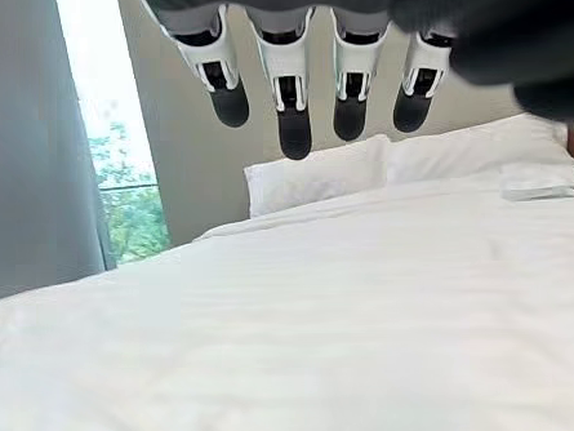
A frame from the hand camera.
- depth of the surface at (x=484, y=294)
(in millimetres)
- ~409 millimetres
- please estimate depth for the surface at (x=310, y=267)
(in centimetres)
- ~60.4 centimetres
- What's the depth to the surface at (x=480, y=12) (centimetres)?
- ~5.9 centimetres
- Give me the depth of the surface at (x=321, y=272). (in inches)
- ~22.6 inches
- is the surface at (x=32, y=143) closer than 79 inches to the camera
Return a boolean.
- True
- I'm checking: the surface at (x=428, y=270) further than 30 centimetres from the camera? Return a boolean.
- True
